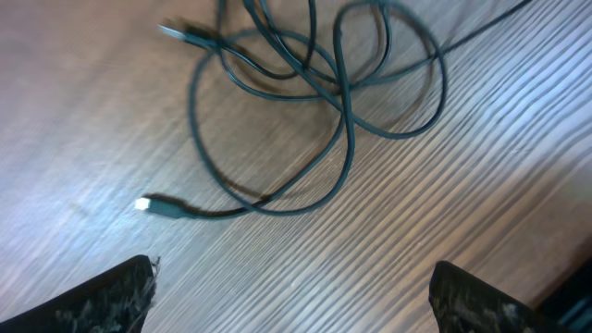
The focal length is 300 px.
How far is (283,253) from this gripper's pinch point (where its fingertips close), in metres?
0.148

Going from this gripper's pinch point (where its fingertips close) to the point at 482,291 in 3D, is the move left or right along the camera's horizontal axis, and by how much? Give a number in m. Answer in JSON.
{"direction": "right", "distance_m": 0.046}

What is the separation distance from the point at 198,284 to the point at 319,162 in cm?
13.5

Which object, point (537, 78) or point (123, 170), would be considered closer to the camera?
point (123, 170)

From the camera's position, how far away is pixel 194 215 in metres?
0.222

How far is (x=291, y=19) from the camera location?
202mm

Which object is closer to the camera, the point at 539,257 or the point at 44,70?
the point at 44,70

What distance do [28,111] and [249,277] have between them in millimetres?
192

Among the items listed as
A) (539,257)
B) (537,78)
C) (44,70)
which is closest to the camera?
(44,70)

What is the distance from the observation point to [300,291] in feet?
0.814

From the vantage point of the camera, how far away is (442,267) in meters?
0.090

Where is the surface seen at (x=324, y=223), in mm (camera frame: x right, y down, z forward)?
(22, 44, 238)

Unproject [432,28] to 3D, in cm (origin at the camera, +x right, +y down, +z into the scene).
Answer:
(9.8, -10.0, 21.4)

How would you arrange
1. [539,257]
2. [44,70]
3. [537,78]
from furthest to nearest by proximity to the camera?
[539,257]
[537,78]
[44,70]

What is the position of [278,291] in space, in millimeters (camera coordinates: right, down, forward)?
(-15, 102, 246)

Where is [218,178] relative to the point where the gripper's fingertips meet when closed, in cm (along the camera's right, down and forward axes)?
(-5.6, -2.5, 12.4)

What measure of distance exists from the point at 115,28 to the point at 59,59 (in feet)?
0.135

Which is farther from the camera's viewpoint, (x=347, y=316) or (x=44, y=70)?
(x=347, y=316)

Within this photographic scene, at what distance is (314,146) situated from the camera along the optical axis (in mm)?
223

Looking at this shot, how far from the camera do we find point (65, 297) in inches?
2.54

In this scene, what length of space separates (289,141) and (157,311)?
17.1 cm

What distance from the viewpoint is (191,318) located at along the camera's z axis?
0.242m

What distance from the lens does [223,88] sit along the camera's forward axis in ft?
0.678

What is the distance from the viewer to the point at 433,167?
0.782ft

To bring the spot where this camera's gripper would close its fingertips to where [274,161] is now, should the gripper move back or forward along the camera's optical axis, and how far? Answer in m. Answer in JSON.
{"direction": "forward", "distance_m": 0.127}

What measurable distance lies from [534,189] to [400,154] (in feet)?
0.419

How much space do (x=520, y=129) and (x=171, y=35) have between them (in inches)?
10.72
